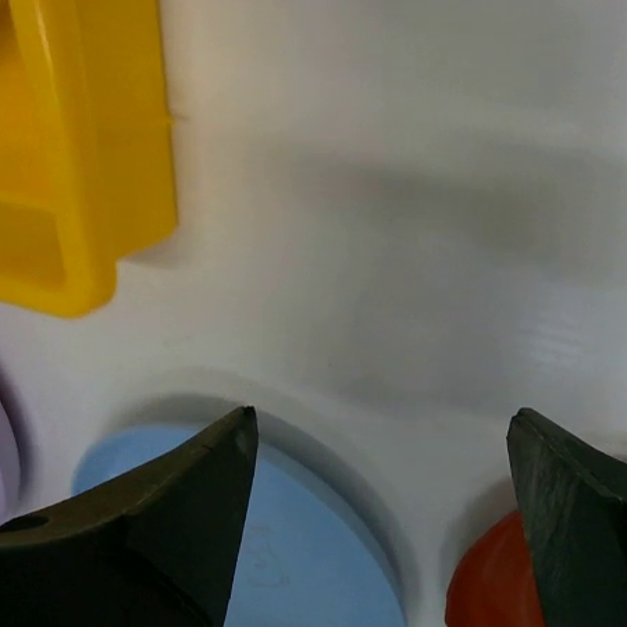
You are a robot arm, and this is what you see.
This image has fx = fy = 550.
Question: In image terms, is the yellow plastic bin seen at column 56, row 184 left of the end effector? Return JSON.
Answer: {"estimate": true}

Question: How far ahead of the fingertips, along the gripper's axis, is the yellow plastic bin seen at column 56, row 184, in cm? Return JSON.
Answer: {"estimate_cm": 6.3}

